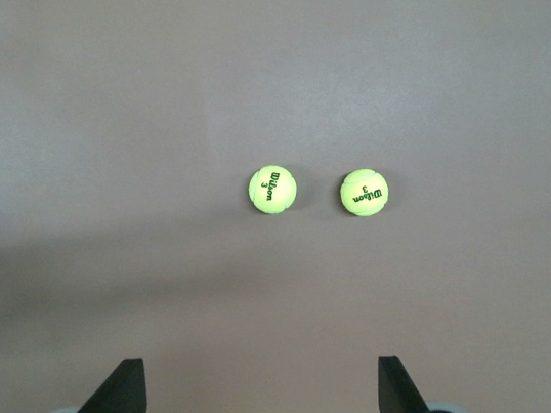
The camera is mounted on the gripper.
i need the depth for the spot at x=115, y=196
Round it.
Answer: 61 cm
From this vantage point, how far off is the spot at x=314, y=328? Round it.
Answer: 64 cm
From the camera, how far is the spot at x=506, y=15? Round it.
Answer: 57 cm
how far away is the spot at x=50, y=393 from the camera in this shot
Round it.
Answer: 66 cm
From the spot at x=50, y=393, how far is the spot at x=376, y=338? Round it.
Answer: 55 cm
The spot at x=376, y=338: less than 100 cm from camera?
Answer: yes
